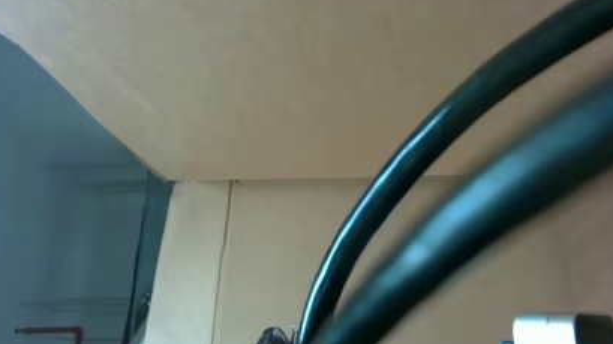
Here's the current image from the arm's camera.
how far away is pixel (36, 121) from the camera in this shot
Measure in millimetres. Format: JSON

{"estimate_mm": 3699}

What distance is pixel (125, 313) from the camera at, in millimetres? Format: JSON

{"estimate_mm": 4001}

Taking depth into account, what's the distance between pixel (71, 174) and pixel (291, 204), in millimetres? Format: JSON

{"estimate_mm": 3450}

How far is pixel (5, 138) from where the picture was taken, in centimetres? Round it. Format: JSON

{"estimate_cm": 349}

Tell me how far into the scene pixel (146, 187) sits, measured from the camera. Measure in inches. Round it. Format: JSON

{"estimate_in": 174}

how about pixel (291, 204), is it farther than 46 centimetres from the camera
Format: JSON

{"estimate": true}

